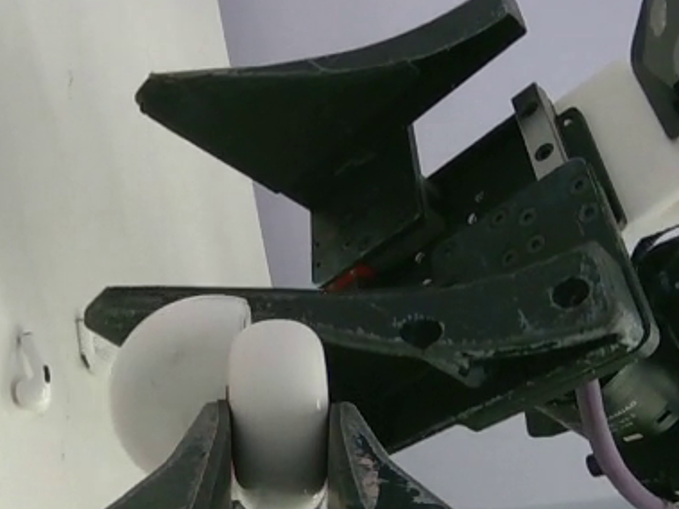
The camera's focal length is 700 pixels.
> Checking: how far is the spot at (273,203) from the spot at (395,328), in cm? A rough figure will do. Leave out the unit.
66
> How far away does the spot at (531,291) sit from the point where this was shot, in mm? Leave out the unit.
157
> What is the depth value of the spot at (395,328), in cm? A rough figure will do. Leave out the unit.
16
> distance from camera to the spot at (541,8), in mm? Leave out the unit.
738
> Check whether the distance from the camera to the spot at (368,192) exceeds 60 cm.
no
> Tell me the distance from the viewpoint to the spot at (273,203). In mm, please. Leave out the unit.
805
